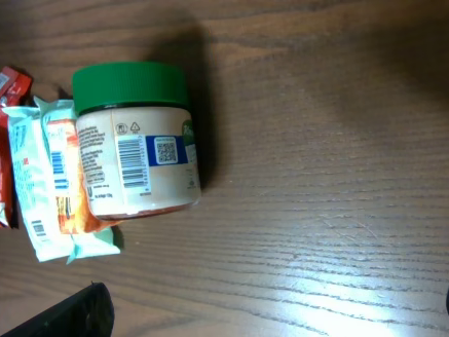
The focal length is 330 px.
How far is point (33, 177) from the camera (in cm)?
25.8
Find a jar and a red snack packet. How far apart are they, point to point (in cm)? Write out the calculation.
Jar: pixel (134, 124), depth ~ 18.0 cm
Red snack packet: pixel (12, 82), depth ~ 28.8 cm
Gap across the image ~ 16.2 cm
Depth gap = 28.8 - 18.0 = 10.8 cm
Straight-line distance = sqrt(gap across the image**2 + depth gap**2) = sqrt(16.2**2 + 10.8**2) = 19.5 cm
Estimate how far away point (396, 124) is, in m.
0.18
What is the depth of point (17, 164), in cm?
26.2
